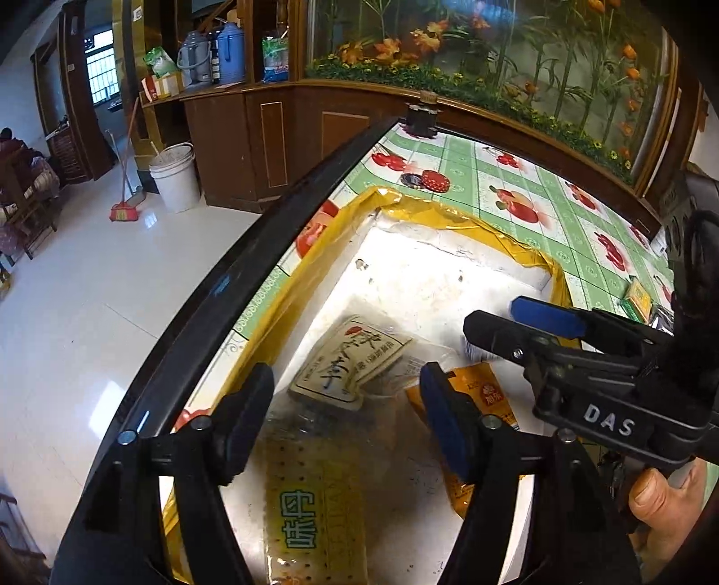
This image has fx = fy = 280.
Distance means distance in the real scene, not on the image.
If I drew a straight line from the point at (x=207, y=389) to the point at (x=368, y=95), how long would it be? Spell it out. one hundred twenty-four centimetres
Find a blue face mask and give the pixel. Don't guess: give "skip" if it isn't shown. skip
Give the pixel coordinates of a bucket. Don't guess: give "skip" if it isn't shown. (x=175, y=178)
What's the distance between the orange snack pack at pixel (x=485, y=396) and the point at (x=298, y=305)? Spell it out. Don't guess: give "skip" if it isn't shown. thirteen centimetres
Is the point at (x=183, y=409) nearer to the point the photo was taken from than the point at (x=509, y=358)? no
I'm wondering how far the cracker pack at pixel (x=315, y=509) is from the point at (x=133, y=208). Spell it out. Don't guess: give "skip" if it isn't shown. two hundred fourteen centimetres
